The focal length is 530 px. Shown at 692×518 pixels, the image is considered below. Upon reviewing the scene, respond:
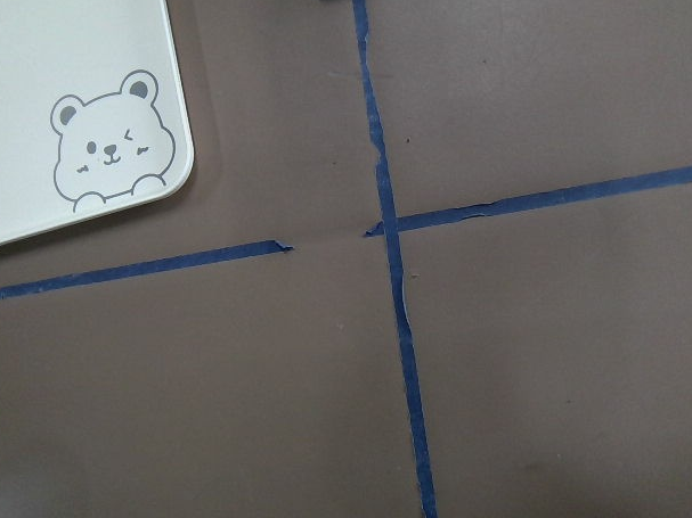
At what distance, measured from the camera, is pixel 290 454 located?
37.8cm

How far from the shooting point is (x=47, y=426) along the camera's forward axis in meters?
0.427

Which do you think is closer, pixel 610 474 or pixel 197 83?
pixel 610 474

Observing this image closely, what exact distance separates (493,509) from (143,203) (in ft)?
1.095

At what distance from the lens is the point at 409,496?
357 millimetres

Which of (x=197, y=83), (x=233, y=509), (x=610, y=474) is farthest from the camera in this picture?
(x=197, y=83)

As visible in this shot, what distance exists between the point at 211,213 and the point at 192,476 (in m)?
0.199

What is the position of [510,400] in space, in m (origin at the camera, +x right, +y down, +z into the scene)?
(0.108, 0.093, 0.345)

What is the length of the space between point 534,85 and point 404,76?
0.088 m

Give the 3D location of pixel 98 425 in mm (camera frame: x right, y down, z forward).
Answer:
(-195, 131, 416)

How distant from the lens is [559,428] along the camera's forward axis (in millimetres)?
337

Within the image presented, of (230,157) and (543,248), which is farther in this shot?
(230,157)

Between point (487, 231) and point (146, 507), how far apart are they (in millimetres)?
327

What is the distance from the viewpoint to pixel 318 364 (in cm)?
37.7

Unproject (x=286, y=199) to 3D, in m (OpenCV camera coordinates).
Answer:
(-0.044, -0.044, 0.389)

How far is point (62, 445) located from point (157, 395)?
3.80 inches

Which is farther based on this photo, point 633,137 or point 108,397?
point 108,397

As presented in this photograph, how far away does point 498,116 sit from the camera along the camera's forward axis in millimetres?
357

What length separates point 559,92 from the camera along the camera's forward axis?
13.72 inches

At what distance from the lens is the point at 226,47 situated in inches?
16.04

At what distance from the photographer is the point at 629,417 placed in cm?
32.8

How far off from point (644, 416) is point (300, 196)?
0.884ft

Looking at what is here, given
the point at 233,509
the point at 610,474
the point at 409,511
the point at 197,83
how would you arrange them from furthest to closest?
the point at 197,83
the point at 233,509
the point at 409,511
the point at 610,474
